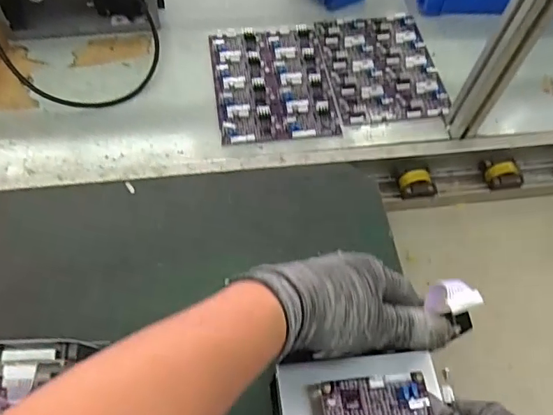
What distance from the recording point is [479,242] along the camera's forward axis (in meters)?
0.79

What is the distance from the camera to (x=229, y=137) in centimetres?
73.6

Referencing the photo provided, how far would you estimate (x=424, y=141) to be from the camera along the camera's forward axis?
0.77 m

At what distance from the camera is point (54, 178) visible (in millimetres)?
681

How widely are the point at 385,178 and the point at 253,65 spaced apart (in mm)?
291

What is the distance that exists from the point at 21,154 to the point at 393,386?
600 mm

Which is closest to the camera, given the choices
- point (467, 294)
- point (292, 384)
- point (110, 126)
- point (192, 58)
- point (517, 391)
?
point (467, 294)

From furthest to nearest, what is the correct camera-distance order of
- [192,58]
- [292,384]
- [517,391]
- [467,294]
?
[192,58] → [517,391] → [292,384] → [467,294]

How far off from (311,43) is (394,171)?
275mm

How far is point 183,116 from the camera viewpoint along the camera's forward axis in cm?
75.9

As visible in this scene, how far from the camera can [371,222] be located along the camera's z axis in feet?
2.15

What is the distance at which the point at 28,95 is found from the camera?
757 mm

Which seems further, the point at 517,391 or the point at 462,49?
the point at 462,49

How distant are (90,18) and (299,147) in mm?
447

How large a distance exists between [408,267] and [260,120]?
318mm

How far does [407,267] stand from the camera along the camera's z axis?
73.0 centimetres

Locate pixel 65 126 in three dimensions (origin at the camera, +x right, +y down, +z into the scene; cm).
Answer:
(-32.4, -12.5, 74.7)

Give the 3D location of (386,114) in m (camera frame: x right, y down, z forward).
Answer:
(0.176, -0.149, 0.778)

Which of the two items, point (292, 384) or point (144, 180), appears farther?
point (144, 180)

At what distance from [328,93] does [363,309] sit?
0.53 meters

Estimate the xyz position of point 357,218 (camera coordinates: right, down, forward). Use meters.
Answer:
(0.109, 0.014, 0.650)

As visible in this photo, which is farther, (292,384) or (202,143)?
(202,143)

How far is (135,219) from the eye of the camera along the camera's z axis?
2.175 feet
